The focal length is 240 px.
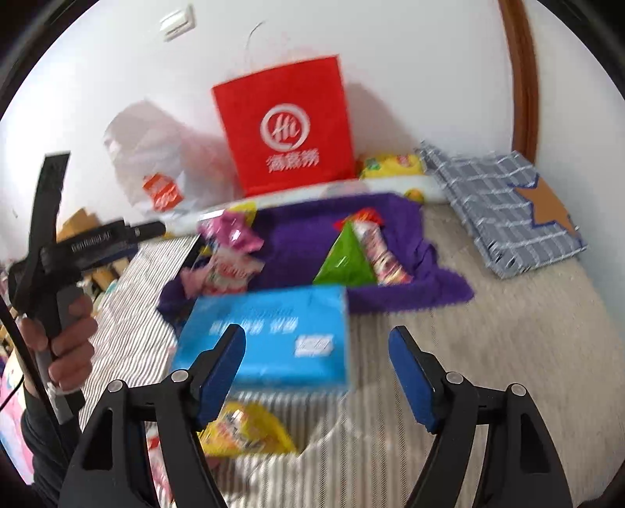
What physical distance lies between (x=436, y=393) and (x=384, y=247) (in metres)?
0.240

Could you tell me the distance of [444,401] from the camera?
2.43 inches

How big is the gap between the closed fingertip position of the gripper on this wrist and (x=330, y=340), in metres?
0.045

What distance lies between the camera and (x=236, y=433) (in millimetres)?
132

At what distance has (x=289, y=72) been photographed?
0.953 feet

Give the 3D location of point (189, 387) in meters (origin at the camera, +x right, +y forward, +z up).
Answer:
(-0.044, 0.066, -0.041)

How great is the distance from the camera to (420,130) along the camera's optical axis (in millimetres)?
453

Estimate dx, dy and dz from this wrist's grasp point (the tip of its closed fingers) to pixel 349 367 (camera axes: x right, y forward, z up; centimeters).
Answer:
(2.1, 2.7, -3.4)

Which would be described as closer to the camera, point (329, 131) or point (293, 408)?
point (293, 408)

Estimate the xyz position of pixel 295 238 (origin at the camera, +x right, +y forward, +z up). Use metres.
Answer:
(-0.034, 0.365, 0.041)

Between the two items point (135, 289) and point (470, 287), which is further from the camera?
point (135, 289)

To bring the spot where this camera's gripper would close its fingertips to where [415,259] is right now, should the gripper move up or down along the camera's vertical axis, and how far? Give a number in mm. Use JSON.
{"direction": "up", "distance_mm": 44}

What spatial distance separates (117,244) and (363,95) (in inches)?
20.18

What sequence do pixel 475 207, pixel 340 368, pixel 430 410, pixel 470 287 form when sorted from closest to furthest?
pixel 430 410 → pixel 340 368 → pixel 470 287 → pixel 475 207

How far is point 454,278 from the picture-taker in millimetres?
233

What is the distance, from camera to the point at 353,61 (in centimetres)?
36.2

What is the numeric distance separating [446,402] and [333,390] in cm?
13.6

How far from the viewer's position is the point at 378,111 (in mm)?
436

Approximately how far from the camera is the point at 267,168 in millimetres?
420

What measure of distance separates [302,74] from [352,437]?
46.6 cm

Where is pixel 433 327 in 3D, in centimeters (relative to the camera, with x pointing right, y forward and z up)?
(11.9, 22.1, -6.3)

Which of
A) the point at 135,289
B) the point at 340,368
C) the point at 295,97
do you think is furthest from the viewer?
the point at 135,289

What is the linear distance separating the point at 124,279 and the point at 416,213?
572 millimetres

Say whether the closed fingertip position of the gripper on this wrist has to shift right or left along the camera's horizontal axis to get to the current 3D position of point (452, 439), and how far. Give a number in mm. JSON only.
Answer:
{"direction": "right", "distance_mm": 35}

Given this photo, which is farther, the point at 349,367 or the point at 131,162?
the point at 131,162

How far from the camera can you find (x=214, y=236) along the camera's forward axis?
0.331 meters

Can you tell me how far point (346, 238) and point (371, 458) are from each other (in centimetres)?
21.7
